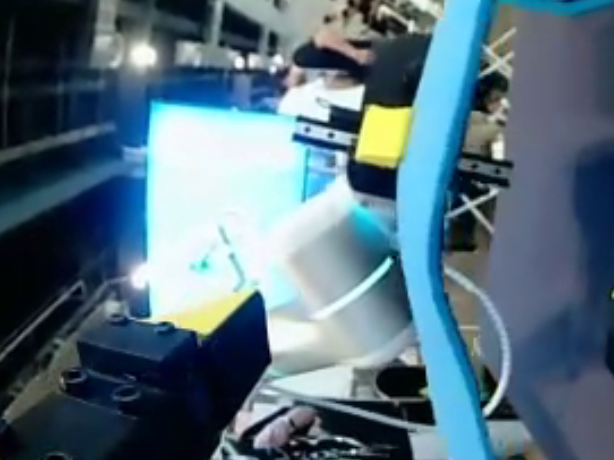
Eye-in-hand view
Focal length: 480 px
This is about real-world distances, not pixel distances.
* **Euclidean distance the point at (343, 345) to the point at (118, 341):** 38.4 cm
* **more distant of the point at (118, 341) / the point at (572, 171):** the point at (572, 171)
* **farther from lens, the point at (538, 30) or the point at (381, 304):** the point at (538, 30)
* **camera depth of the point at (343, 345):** 45.8 cm
